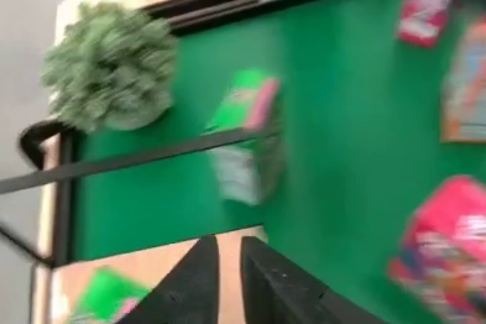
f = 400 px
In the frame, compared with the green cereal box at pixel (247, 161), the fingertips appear lower.
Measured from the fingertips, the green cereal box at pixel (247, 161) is 23.0 centimetres away.
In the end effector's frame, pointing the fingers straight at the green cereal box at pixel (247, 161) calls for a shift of 3.5 centimetres right and 4.1 centimetres down.
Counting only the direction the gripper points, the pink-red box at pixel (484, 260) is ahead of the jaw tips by 10.7 centimetres.
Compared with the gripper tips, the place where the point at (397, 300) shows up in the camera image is lower.
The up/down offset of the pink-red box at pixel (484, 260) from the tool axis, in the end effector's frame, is 6.6 centimetres down.
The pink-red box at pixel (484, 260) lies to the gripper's right.
